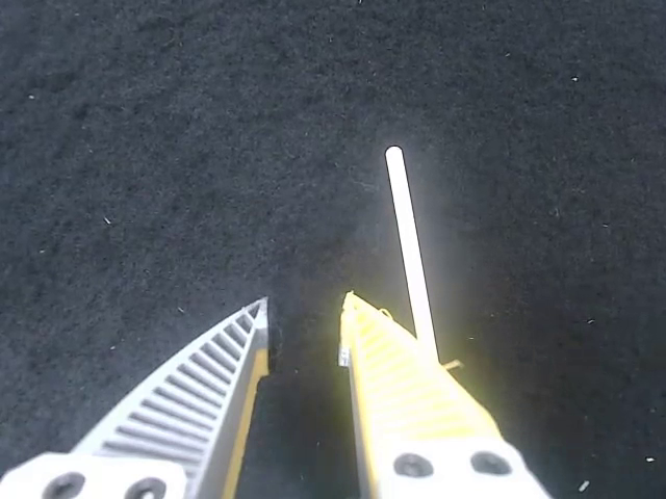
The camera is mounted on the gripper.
1. How far off is the single loose wooden chopstick at pixel (x=408, y=244) from whoever took this picture, in m? Reply in plain English.
The distance between the camera and the single loose wooden chopstick at pixel (x=408, y=244) comes out to 0.176 m.
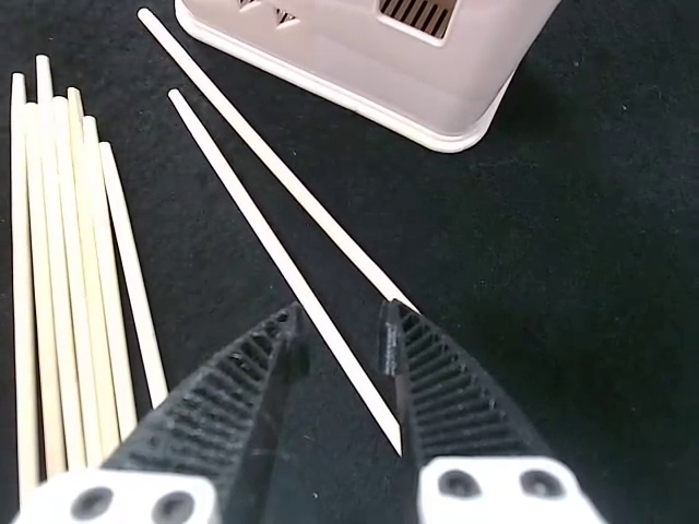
2. How far off is the spot at (x=570, y=66) from whoever took this picture, in m? Reply in plain English.
The distance between the camera and the spot at (x=570, y=66) comes out to 0.220 m.
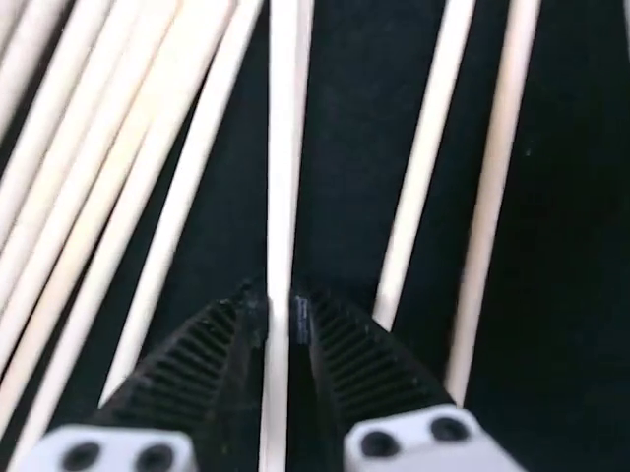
3. How far off is the spot at (x=324, y=361) from whoever took this picture, in m? Reply in plain English.
The distance between the camera and the spot at (x=324, y=361) comes out to 0.100 m.
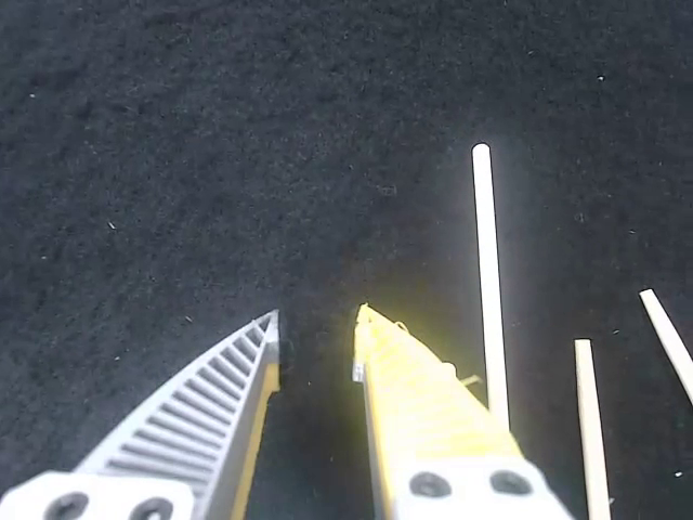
4. How far off is the black table cover at pixel (x=162, y=130) from whoever took this picture, in m? Reply in plain English.
The distance between the camera and the black table cover at pixel (x=162, y=130) comes out to 0.176 m.
